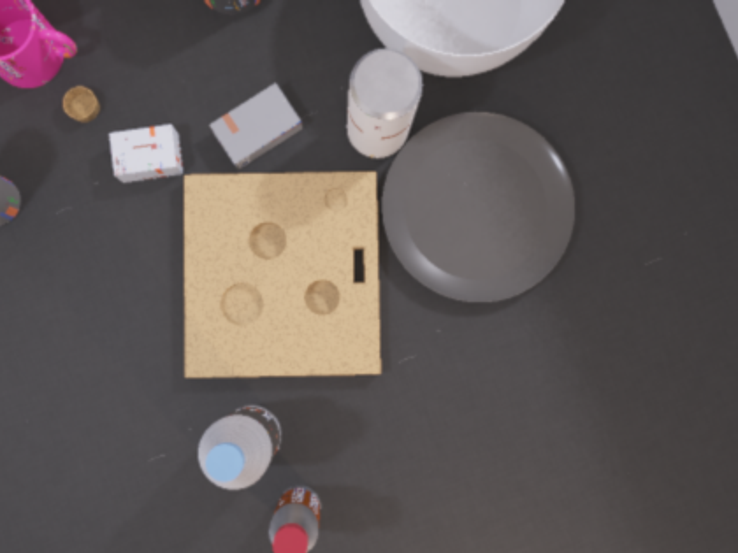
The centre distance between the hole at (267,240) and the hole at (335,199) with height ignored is 0.084 m.
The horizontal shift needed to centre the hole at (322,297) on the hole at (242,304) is 0.085 m.
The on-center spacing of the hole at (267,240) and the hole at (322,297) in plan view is 0.083 m.
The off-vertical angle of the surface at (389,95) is 90°.
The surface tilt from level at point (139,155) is 0°.
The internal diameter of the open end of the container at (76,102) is 0.033 m.
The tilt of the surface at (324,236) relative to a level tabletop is 0°.
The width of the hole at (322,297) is 0.038 m.
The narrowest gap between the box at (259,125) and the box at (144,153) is 0.039 m.
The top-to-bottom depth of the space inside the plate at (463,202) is 0.012 m.
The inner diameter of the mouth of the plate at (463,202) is 0.202 m.
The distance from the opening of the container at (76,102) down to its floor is 0.013 m.
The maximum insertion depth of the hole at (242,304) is 0.007 m.
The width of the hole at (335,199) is 0.025 m.
